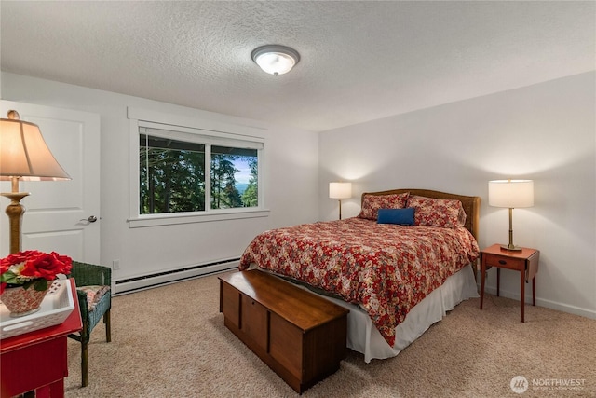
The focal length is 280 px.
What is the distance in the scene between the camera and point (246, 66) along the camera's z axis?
2461 millimetres

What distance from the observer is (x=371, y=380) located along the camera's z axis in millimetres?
1744

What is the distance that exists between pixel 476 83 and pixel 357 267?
237 centimetres

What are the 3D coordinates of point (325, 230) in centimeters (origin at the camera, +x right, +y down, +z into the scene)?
(29, 33, 291)

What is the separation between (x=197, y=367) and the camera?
1.87 metres

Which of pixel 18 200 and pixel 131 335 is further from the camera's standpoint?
pixel 131 335

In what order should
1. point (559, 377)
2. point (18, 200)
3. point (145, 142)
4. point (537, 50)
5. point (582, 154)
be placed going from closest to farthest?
point (18, 200) → point (559, 377) → point (537, 50) → point (582, 154) → point (145, 142)

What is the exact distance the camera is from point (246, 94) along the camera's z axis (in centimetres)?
318

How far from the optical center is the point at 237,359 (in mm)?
1960

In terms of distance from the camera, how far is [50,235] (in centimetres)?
265

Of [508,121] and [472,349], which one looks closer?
[472,349]

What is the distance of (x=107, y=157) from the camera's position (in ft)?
10.2

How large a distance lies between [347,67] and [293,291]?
198 centimetres

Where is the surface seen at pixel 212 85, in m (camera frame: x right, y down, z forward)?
(-0.90, -1.20, 2.90)

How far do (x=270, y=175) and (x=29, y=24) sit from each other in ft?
10.3

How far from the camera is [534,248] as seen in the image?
113 inches

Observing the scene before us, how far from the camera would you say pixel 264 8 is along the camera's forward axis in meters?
1.68

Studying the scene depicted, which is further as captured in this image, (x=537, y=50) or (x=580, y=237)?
(x=580, y=237)

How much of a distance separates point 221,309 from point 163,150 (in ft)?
7.53

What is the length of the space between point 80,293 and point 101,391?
0.62 meters

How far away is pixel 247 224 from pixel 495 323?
128 inches

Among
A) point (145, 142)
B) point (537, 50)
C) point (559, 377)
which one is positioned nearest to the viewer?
point (559, 377)

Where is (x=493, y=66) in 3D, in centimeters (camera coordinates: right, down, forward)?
(173, -117, 245)
